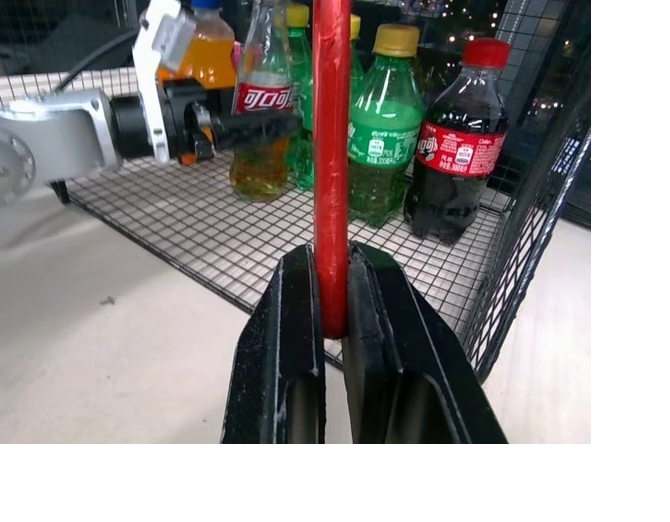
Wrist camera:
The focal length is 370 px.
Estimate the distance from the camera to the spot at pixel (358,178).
30.7 cm.

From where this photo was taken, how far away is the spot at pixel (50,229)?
28.5 cm.

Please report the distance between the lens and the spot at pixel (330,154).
8.0 cm.

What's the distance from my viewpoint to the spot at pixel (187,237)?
29.1 cm.

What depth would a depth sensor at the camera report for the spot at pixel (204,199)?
34.2 cm.

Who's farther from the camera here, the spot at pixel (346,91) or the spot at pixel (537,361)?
The spot at pixel (537,361).

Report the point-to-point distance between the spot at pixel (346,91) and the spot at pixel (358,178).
23.3 cm.

